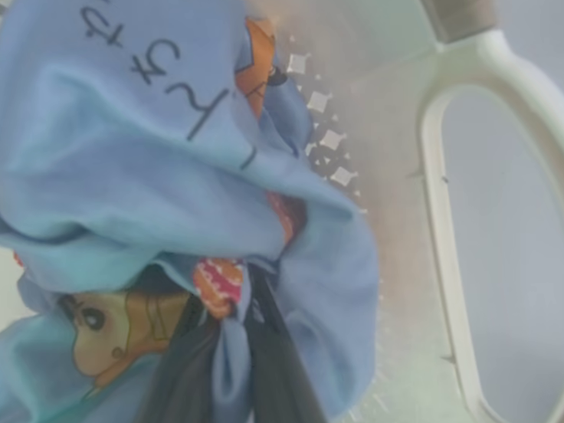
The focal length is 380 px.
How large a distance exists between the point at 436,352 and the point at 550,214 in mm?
258

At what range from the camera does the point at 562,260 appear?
1.070 feet

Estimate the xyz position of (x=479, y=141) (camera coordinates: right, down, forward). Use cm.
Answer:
(14.6, -5.2, 29.2)

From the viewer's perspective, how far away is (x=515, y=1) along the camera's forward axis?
0.311 m

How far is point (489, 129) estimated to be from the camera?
11.63 inches

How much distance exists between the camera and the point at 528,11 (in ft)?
1.043

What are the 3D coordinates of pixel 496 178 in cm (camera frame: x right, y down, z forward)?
(16.3, -2.6, 30.1)

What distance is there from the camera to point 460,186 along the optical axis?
0.290 metres

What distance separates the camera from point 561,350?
331mm

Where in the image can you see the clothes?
[135,130]

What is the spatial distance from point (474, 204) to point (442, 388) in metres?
0.199

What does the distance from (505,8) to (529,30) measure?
0.033 meters

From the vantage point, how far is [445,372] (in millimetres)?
128

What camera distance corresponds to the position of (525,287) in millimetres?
319

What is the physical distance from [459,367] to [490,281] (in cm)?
20.9
